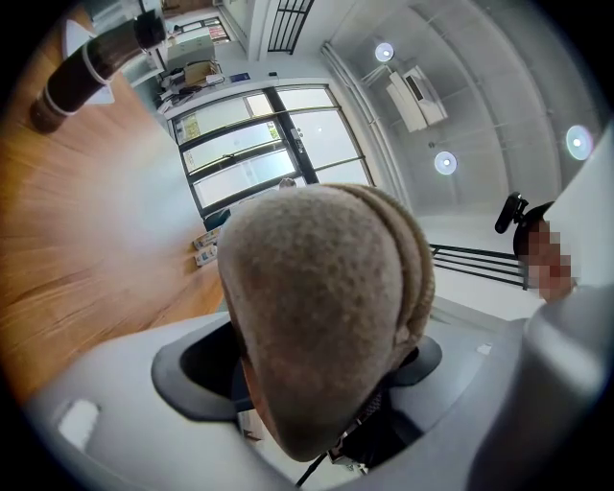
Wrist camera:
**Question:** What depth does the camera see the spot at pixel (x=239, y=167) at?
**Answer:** approximately 265 centimetres

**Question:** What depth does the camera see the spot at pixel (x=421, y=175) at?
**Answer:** approximately 340 centimetres

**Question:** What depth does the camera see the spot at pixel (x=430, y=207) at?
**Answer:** approximately 347 centimetres

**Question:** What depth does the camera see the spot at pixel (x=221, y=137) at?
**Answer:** approximately 242 centimetres

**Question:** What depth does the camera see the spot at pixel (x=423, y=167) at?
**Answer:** approximately 321 centimetres

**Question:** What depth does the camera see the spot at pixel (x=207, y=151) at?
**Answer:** approximately 237 centimetres

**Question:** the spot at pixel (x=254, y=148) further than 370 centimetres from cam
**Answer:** no

